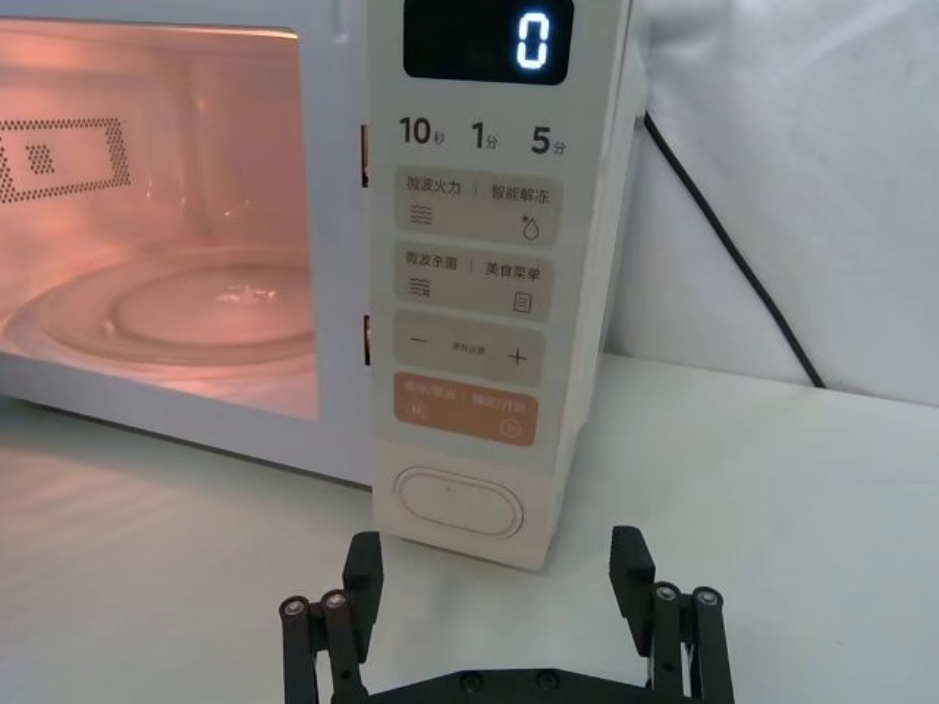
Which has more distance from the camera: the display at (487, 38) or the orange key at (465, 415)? orange key
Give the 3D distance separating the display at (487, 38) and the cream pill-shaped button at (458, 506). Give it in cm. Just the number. 18
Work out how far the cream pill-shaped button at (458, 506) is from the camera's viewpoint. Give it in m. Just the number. 0.25
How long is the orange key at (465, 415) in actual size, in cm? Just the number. 6
